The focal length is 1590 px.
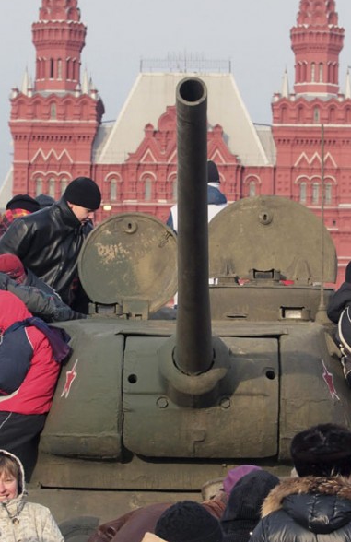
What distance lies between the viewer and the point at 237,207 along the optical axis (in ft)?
30.9

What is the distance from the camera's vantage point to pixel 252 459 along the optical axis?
785cm

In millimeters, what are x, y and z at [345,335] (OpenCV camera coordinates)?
(866, 325, 8100)

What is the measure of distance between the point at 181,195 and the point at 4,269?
10.2 ft

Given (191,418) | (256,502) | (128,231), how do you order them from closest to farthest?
(256,502)
(191,418)
(128,231)

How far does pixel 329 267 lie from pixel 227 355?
2.03 m

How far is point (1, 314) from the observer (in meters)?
8.15

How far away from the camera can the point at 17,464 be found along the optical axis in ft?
21.7

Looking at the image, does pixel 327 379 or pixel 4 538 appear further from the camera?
pixel 327 379

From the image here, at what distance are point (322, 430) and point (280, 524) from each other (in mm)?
443

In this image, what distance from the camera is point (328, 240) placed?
9.33 metres

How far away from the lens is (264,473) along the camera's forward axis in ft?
21.6

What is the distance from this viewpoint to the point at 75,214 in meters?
9.68

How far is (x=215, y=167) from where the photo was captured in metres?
11.3

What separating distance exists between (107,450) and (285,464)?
0.91 meters

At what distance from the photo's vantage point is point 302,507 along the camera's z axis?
5701 millimetres

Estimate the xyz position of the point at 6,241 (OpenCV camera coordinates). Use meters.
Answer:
(-1.01, -0.18, 9.56)

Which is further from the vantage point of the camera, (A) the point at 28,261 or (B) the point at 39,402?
(A) the point at 28,261

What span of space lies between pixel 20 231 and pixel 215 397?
2348mm

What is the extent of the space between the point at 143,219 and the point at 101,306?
56 cm

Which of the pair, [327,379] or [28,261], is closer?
[327,379]

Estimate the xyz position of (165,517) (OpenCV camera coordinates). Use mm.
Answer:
(-34, 829, 5362)

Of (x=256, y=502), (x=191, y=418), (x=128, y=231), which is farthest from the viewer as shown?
(x=128, y=231)
